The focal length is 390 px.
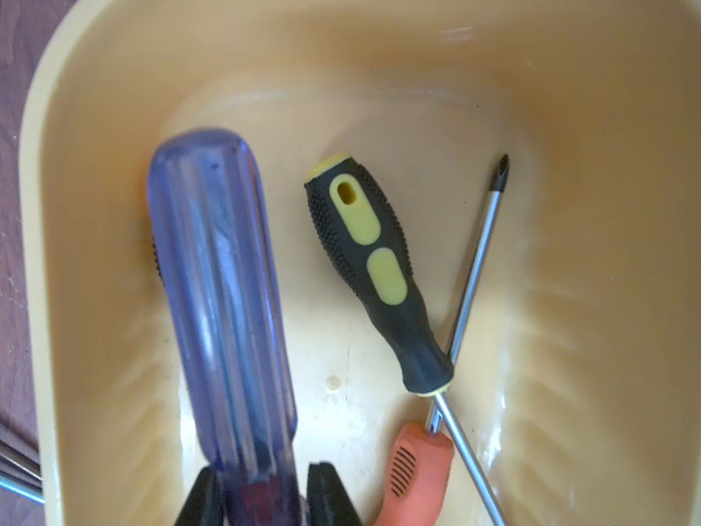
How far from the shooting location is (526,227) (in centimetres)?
16.3

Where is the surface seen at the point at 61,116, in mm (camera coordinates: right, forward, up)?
(-71, 85, 34)

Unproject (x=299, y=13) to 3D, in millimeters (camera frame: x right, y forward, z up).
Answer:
(-15, 106, 63)

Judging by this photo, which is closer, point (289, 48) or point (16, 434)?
point (289, 48)

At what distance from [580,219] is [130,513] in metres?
0.178

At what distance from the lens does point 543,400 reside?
0.523ft

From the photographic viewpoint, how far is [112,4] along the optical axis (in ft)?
0.264

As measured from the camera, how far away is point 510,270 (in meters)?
0.166

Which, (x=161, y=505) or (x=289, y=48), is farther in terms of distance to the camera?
(x=161, y=505)

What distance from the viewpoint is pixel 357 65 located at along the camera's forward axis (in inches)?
5.39

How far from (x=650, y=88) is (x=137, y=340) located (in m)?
0.162

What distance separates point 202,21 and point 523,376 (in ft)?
0.519

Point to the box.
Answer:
(638,73)

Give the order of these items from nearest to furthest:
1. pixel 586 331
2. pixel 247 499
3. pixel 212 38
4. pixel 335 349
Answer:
pixel 247 499 < pixel 212 38 < pixel 586 331 < pixel 335 349

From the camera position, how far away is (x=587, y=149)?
0.447ft

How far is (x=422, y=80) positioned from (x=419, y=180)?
1.27 inches

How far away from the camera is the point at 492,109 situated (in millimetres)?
154

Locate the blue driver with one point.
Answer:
(225, 298)

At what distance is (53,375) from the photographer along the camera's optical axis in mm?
89
